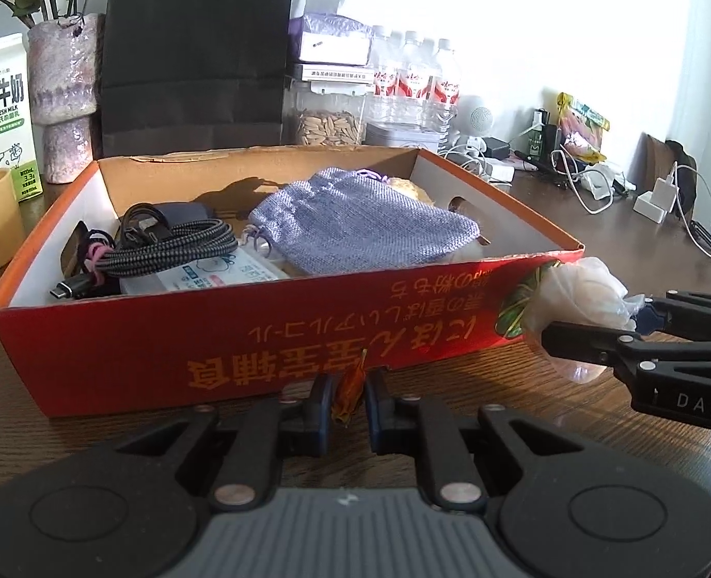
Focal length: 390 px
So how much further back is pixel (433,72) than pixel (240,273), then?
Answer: Close to 389 mm.
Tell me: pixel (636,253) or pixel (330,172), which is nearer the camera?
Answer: Pixel (330,172).
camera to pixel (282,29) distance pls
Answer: I'd estimate 415 mm.
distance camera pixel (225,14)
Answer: It's 387 mm away.
